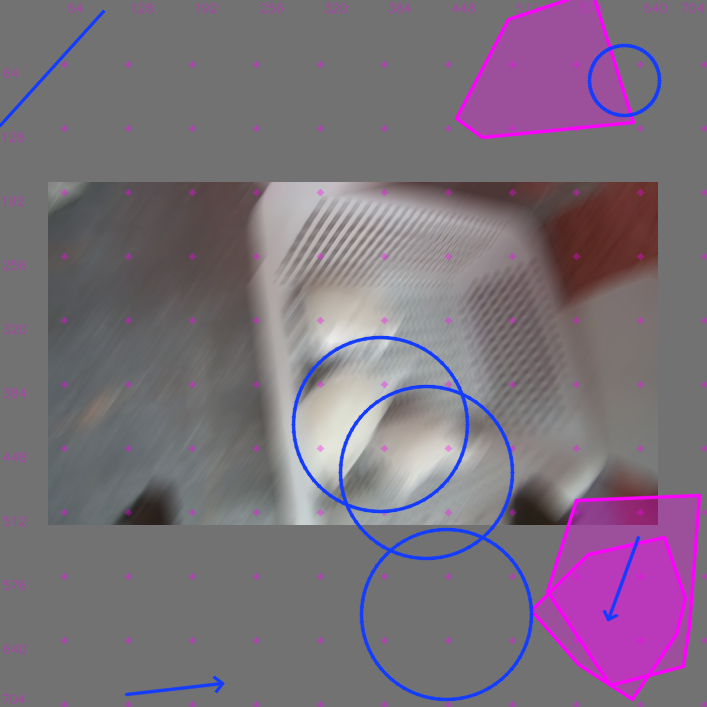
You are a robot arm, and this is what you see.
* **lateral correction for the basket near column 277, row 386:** left
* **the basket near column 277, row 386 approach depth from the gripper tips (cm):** 9
